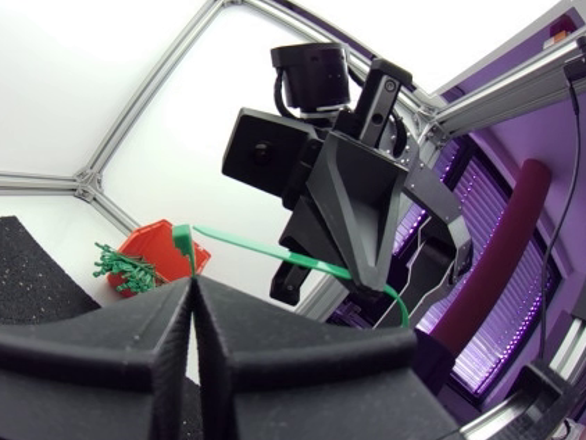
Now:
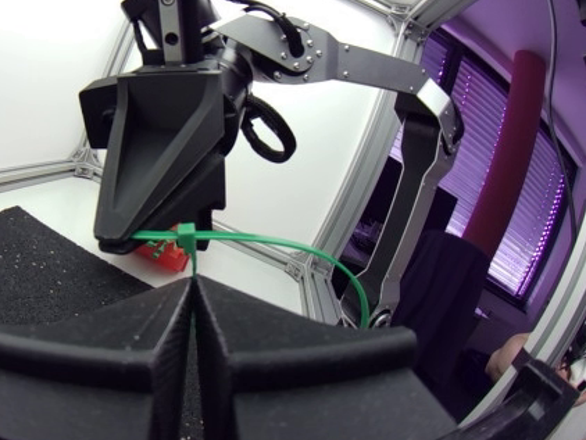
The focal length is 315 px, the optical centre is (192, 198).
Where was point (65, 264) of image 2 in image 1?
[51, 291]
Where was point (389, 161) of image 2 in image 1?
hidden
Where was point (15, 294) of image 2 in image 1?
out of view
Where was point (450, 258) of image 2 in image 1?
[417, 354]
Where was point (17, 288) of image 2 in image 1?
[1, 305]
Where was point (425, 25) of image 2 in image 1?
[448, 131]
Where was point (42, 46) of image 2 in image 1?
[78, 62]
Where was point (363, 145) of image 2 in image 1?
hidden
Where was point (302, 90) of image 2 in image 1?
hidden
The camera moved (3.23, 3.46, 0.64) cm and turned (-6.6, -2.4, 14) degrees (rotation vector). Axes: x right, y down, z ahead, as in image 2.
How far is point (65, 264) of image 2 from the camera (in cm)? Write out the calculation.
Same point in image 1: (51, 291)
Lens distortion: too large to triangulate
Estimated depth ≈ 44.7 cm
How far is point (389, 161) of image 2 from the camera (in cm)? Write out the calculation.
Same point in image 1: hidden, so can't triangulate
Estimated depth ≈ 154.4 cm
